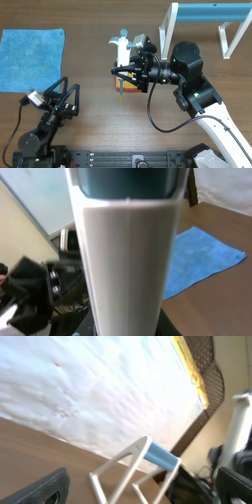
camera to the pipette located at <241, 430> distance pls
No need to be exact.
10 in
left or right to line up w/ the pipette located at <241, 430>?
right
